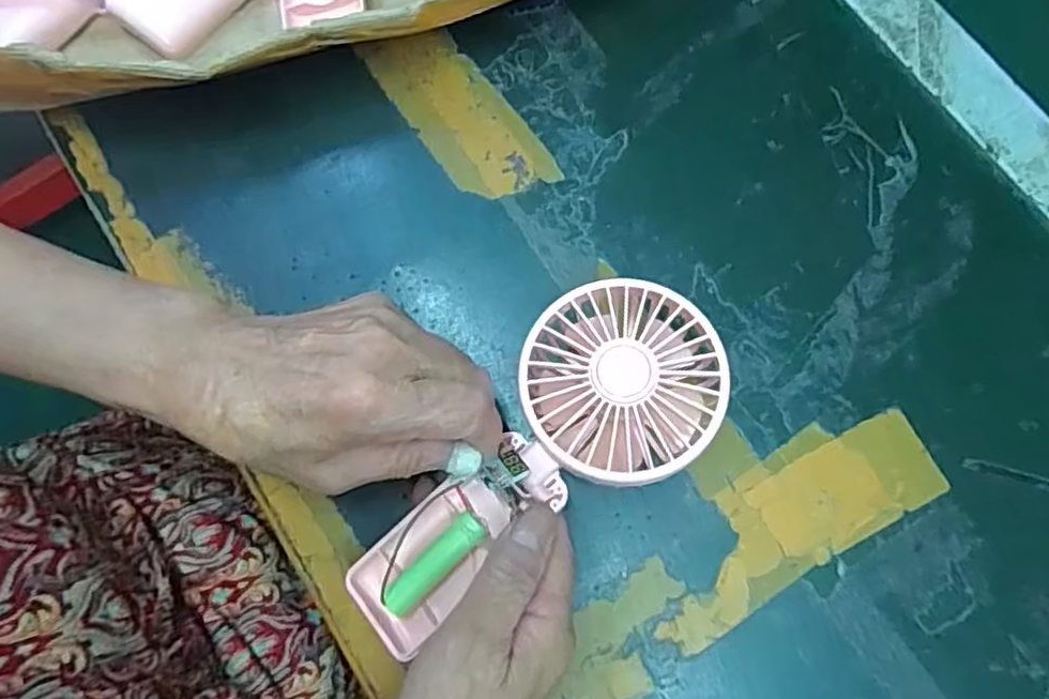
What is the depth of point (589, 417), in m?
0.27
